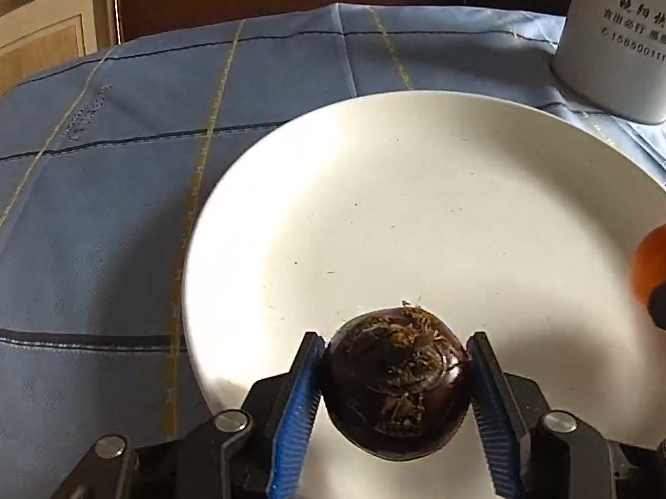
Query: If a marble started at the white plate near (487, 213) and rolled straight toward the right edge of the photo, would it cross the photo's centre line?
Result: no
Query: Moving the white plate near (487, 213) away from the photo's centre by pulling: which side is the puller on, right or left?
Result: right
